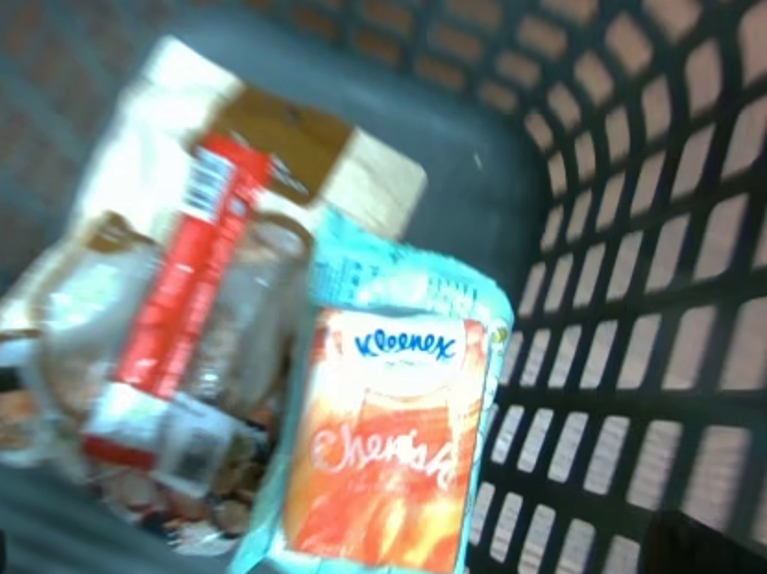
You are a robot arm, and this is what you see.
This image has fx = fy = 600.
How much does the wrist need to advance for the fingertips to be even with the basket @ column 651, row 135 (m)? 0.173 m
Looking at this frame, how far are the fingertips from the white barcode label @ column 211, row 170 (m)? 0.229 m
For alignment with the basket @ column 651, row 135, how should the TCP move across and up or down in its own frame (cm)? 13.4 cm to the right, then 3.8 cm up
